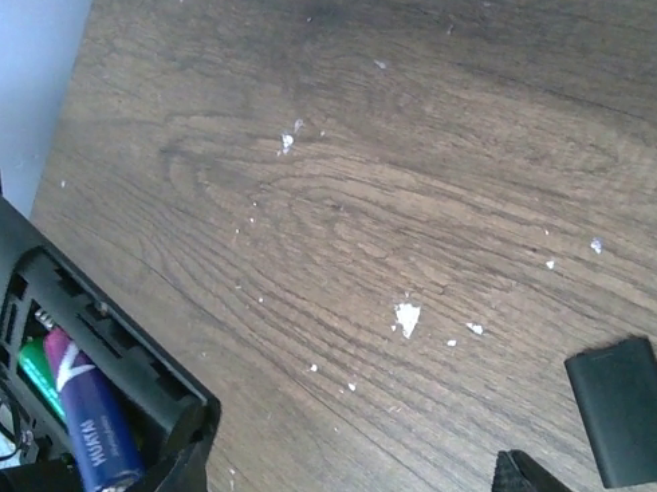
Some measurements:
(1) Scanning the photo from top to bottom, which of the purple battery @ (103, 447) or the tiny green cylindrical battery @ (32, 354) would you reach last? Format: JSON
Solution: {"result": "the purple battery"}
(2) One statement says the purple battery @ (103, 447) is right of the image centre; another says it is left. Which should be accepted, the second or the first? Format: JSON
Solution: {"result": "the second"}
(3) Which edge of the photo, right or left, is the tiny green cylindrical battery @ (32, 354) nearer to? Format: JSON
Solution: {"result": "left"}
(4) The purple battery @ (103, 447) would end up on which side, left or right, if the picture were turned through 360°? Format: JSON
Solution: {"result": "left"}
